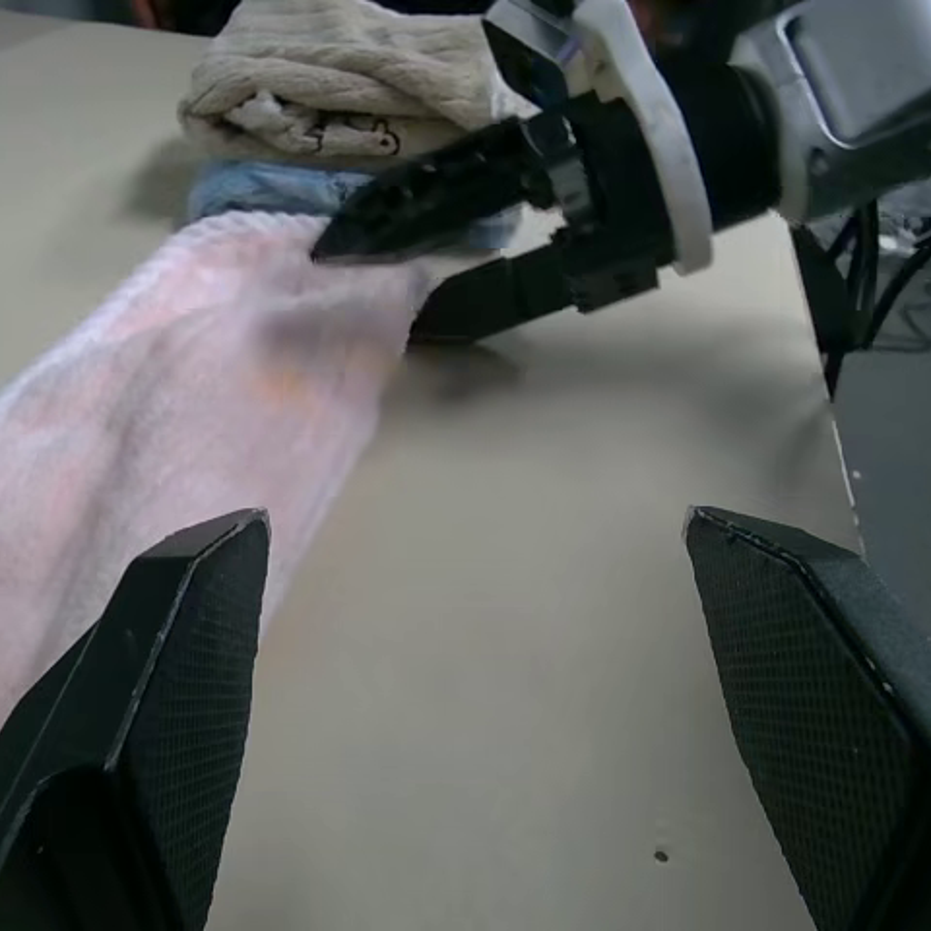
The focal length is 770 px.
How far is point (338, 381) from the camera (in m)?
0.249
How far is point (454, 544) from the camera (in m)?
0.218
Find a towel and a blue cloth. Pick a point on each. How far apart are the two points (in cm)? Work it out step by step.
Towel: at (311, 82), depth ≈ 33.9 cm
Blue cloth: at (227, 185), depth ≈ 35.8 cm
Offset across the image ≈ 5.7 cm
Depth offset = 35.8 - 33.9 = 1.9 cm
Distance = √(offset across the image² + depth offset²) = √(5.7² + 1.9²) = 6.0 cm
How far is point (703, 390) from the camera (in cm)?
28.7
